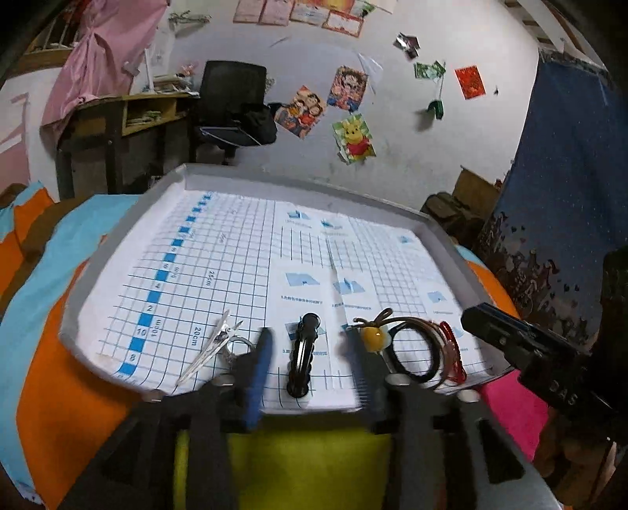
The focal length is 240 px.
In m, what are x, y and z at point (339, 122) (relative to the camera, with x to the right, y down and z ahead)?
(0.228, -1.194, 1.634)

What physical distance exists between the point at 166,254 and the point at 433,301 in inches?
9.99

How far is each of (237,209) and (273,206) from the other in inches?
1.73

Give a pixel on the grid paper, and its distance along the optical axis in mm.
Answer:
[236, 271], 182 mm

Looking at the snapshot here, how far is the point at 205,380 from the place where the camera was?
117 millimetres

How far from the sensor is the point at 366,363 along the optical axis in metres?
0.097

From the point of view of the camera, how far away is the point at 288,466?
0.109 meters

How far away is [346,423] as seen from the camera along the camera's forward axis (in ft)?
0.436

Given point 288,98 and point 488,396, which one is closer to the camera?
point 488,396

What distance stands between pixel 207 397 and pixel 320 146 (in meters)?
2.000

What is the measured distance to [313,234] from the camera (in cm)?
25.0

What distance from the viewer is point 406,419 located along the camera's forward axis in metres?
0.060

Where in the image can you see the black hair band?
(412, 353)

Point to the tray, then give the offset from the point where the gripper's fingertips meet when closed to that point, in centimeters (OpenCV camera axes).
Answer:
(298, 184), offset (-1.4, -14.4, 15.5)

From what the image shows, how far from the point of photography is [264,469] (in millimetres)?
103

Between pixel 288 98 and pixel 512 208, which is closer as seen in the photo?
pixel 512 208

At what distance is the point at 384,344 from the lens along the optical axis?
0.153m

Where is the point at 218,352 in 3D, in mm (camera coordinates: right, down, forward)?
(-55, 47, 131)

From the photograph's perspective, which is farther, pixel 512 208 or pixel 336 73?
pixel 336 73

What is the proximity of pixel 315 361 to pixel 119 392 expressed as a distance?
13.1cm
